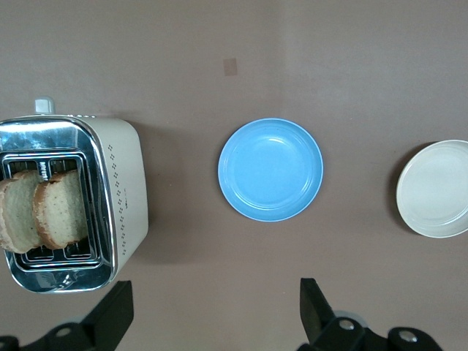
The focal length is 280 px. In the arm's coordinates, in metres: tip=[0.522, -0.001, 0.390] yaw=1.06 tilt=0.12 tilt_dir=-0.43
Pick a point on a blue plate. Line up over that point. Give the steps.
Blue plate: at (270, 167)
Going straight down, the gripper lands at: (228, 170)
Gap right in the picture ≈ 0.081 m
Gap up in the picture ≈ 0.001 m
Picture right, in the arm's axes = (cos(yaw), sin(yaw)) = (cos(1.06), sin(1.06)) = (0.489, 0.872)
Picture up, in the arm's axes = (-sin(yaw), cos(yaw)) = (-0.872, 0.489)
Move = gap right × picture right + gap up × picture up = 0.081 × (0.489, 0.872) + 0.001 × (-0.872, 0.489) = (0.039, 0.071) m
Goal = tip + move = (0.522, -0.001) + (0.039, 0.071) = (0.561, 0.070) m
Distance to move = √(0.039² + 0.071²) = 0.081 m
Already lined up (within 0.02 m)? 0.081 ≥ 0.02, so no
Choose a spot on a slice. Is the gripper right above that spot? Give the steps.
Slice: at (57, 202)
Going straight down, the gripper lands at: (228, 170)
Gap right in the picture ≈ -0.216 m
Gap up in the picture ≈ -0.004 m
Picture right, in the arm's axes = (cos(yaw), sin(yaw)) = (cos(1.06), sin(1.06)) = (0.489, 0.872)
Picture up, in the arm's axes = (-sin(yaw), cos(yaw)) = (-0.872, 0.489)
Move = gap right × picture right + gap up × picture up = -0.216 × (0.489, 0.872) + (-0.004) × (-0.872, 0.489) = (-0.102, -0.190) m
Goal = tip + move = (0.522, -0.001) + (-0.102, -0.190) = (0.420, -0.191) m
Distance to move = √((-0.102)² + (-0.190)²) = 0.216 m
Lined up (within 0.02 m)? 0.216 ≥ 0.02, so no
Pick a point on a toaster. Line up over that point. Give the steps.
Toaster: at (46, 142)
Going straight down, the gripper lands at: (228, 170)
Gap right in the picture ≈ -0.229 m
Gap up in the picture ≈ 0.071 m
Picture right, in the arm's axes = (cos(yaw), sin(yaw)) = (cos(1.06), sin(1.06)) = (0.489, 0.872)
Picture up, in the arm's axes = (-sin(yaw), cos(yaw)) = (-0.872, 0.489)
Move = gap right × picture right + gap up × picture up = -0.229 × (0.489, 0.872) + 0.071 × (-0.872, 0.489) = (-0.174, -0.165) m
Goal = tip + move = (0.522, -0.001) + (-0.174, -0.165) = (0.348, -0.166) m
Distance to move = √((-0.174)² + (-0.165)²) = 0.240 m
Already lined up (within 0.02 m)? 0.240 ≥ 0.02, so no
